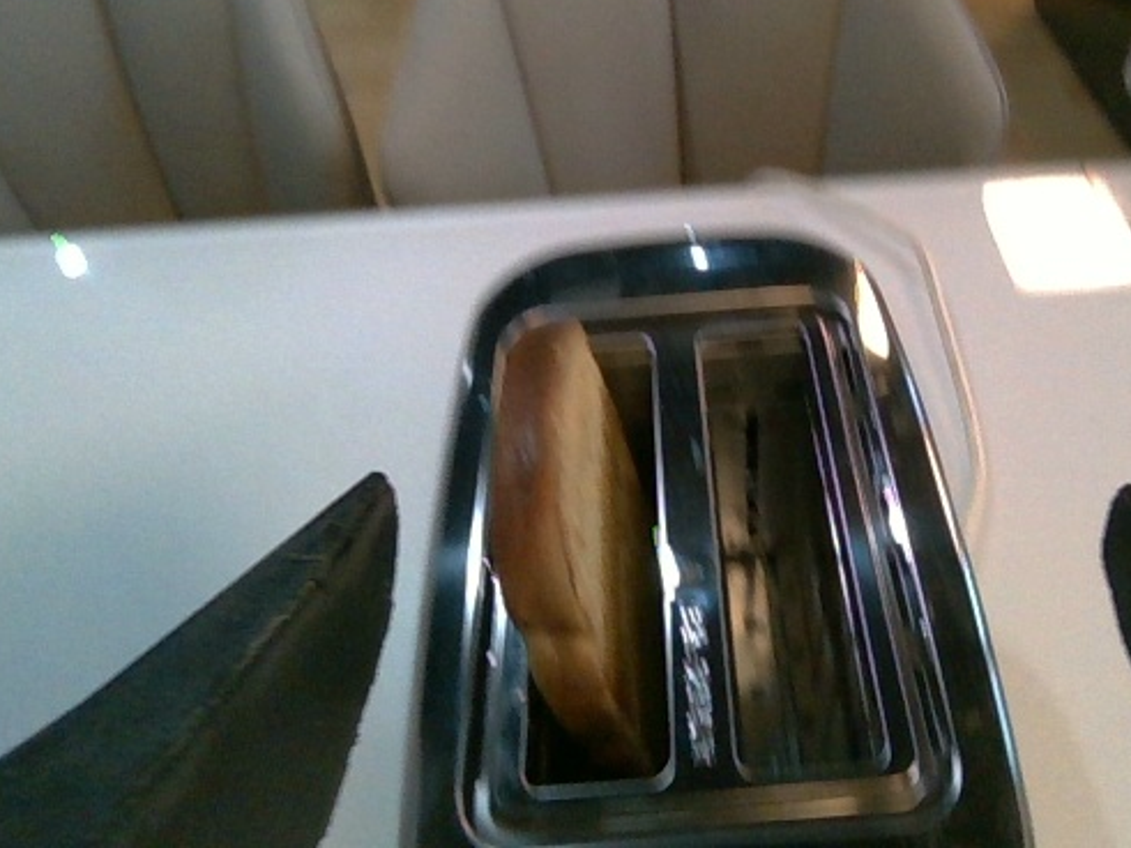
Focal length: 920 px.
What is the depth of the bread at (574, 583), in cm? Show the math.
Physical size ≈ 12.1 cm
Endpoints: (552, 324), (590, 758)
Apparent size = √((590 - 552)² + (758 - 324)²) = 436 px
Depth = focal length · physical size / apparent size = 920 · 12.1 / 436 = 25.5 cm
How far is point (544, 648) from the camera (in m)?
0.23
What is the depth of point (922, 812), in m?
0.21
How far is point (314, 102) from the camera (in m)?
0.73
